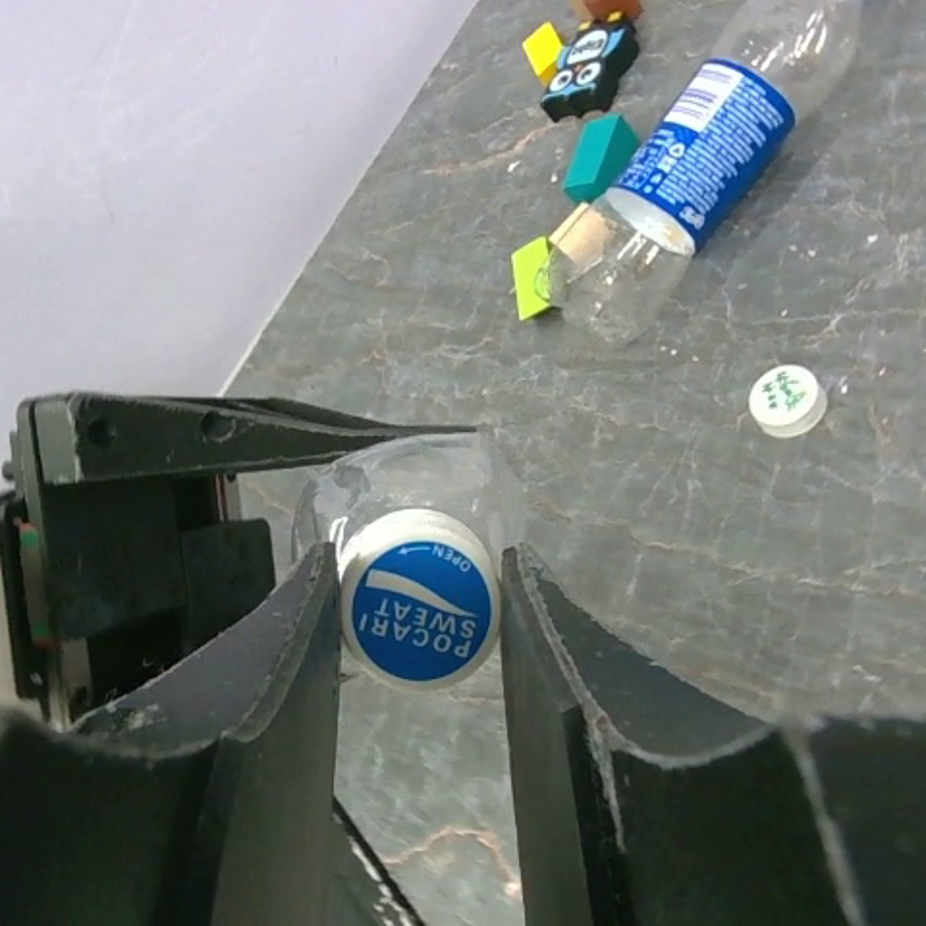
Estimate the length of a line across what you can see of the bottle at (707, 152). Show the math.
Real size ≈ 5.2 cm
Edge pixels: (664, 119), (750, 186)
Size in the image = √((750 - 664)² + (186 - 119)²) = 109 px
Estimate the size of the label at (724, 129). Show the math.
Real size ≈ 7.5 cm
Edge pixels: (662, 209), (763, 80)
Size in the image = √((763 - 662)² + (209 - 80)²) = 164 px
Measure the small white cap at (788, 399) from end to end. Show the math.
Real size ≈ 3.0 cm
Edge pixels: (761, 427), (813, 375)
Size in the image = √((813 - 761)² + (427 - 375)²) = 74 px
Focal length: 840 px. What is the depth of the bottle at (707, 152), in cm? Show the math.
Depth = focal length · real size / size in the image = 840 · 5.2 / 109 = 40.1 cm
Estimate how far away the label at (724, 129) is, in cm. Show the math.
Depth = focal length · real size / size in the image = 840 · 7.5 / 164 = 38.4 cm
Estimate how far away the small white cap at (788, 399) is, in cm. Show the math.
Depth = focal length · real size / size in the image = 840 · 3.0 / 74 = 34.1 cm
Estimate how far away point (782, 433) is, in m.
0.356
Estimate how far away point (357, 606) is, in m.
0.132
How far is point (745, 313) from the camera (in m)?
0.401
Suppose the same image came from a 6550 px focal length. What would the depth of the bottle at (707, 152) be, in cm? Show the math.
Depth = focal length · real size / size in the image = 6550 · 5.2 / 109 = 312.5 cm
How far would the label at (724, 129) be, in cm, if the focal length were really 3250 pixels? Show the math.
Depth = focal length · real size / size in the image = 3250 · 7.5 / 164 = 148.6 cm
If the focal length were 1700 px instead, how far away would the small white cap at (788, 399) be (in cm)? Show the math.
Depth = focal length · real size / size in the image = 1700 · 3.0 / 74 = 68.9 cm
